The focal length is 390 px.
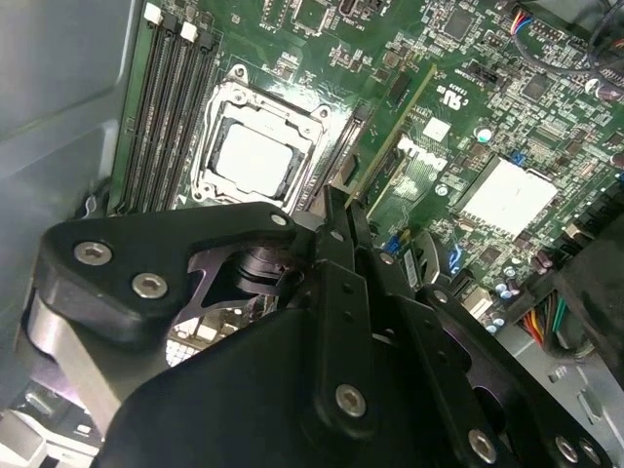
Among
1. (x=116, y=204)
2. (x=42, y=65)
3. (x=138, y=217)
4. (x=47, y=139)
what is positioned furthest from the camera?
(x=116, y=204)

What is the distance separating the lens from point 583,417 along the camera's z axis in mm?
228

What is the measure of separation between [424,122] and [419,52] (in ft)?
0.133

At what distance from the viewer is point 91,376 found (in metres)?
0.065

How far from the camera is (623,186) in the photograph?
24.0cm

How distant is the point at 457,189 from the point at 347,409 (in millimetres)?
224

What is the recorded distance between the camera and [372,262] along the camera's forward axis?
0.416ft

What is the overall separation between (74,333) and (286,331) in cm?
3.9

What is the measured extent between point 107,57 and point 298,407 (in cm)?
22.2

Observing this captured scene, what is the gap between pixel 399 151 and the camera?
23.0 centimetres

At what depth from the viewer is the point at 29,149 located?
18.1 cm

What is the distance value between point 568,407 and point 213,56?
306 mm

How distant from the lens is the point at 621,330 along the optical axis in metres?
0.202

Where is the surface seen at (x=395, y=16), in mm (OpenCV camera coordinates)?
(46, -117, 207)

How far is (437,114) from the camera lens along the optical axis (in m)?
0.233

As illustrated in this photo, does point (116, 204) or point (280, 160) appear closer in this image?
point (280, 160)

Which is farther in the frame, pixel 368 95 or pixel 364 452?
pixel 368 95

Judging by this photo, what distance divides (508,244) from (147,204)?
0.265 metres

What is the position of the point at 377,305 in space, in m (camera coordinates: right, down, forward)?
(0.019, 0.021, 0.109)

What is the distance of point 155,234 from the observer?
8.4 cm

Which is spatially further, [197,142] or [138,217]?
[197,142]

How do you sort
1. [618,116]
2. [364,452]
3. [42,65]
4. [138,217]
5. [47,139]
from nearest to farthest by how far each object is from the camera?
[364,452] → [138,217] → [42,65] → [47,139] → [618,116]

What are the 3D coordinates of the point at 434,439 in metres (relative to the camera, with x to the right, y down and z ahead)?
(0.022, 0.037, 0.067)
